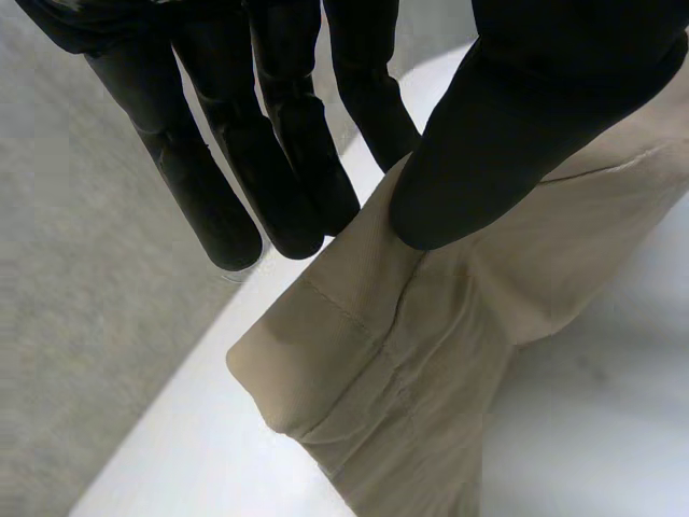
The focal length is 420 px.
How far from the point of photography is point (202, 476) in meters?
0.56

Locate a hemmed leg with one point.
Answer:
(366,367)

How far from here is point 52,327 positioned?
0.67 metres

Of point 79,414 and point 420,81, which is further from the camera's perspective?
point 420,81

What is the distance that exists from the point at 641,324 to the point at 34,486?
2.844ft

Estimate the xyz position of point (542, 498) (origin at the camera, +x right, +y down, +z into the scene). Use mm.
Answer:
(147, 176, 312)

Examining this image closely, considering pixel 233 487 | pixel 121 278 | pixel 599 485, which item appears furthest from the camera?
pixel 121 278

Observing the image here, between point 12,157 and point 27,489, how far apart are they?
0.52m

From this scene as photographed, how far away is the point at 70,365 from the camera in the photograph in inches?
27.12

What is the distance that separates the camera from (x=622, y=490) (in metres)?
0.29

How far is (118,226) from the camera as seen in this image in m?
0.72

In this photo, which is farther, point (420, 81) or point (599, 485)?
point (420, 81)

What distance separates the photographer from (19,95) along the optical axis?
627 millimetres

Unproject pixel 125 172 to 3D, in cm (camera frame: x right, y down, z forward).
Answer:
(-37.6, -15.2, 71.7)

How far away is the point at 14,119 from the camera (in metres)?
0.62

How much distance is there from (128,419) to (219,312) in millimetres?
242

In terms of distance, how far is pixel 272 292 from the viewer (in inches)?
29.63

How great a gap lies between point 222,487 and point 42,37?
2.323 ft
